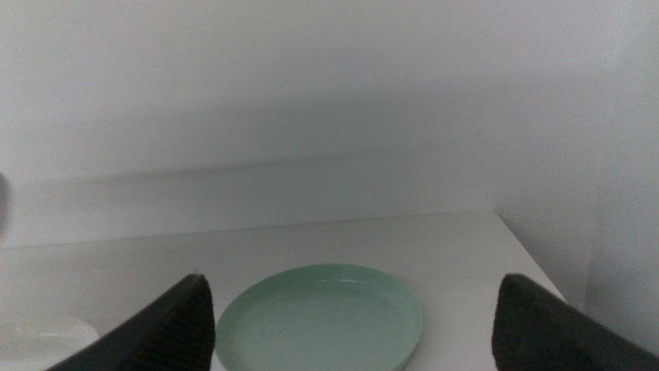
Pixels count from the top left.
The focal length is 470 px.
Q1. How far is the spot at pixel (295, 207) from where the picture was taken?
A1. That's 67.1cm.

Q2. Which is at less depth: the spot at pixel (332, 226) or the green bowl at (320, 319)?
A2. That's the green bowl at (320, 319).

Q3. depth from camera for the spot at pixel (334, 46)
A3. 59.1cm from the camera.

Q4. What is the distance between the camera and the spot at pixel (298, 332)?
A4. Estimated at 43.8cm.

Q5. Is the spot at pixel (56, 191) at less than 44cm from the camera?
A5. no

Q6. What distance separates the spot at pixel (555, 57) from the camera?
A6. It's about 59.3cm away.

